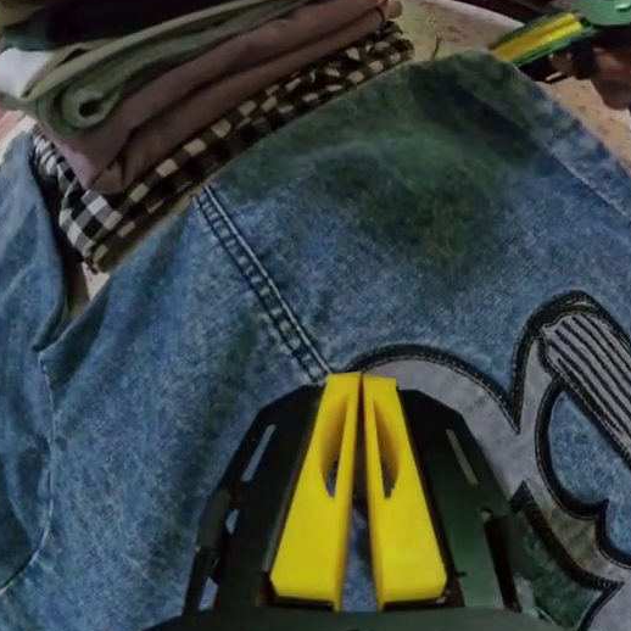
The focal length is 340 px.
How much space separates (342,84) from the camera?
0.926 ft

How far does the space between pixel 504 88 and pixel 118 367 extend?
329 mm

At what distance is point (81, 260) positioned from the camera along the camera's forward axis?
9.39 inches

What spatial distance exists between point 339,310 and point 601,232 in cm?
17.8

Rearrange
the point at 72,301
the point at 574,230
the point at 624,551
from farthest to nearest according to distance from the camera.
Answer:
1. the point at 72,301
2. the point at 574,230
3. the point at 624,551

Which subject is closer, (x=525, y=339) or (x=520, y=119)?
(x=525, y=339)

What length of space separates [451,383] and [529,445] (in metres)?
0.05

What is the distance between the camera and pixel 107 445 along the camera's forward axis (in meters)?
0.17

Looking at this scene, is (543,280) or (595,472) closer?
(595,472)

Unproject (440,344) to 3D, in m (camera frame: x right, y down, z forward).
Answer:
(0.064, 0.013, 0.169)

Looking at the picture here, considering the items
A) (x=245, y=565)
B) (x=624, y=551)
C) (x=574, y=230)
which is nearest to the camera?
(x=245, y=565)

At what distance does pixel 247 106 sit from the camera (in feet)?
0.82

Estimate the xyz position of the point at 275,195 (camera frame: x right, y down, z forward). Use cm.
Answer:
(-2.4, -7.1, 20.0)

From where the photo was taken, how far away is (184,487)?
156 millimetres

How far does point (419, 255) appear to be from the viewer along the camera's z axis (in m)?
0.19

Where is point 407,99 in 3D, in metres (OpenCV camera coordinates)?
(0.059, -0.157, 0.218)

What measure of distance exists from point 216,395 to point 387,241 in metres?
0.12

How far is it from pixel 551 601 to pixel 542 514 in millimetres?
51

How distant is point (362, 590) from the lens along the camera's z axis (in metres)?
0.13

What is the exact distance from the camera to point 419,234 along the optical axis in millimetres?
189

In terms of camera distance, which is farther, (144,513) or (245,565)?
(144,513)

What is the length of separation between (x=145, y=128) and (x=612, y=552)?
387mm

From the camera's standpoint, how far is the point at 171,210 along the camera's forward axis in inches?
10.04
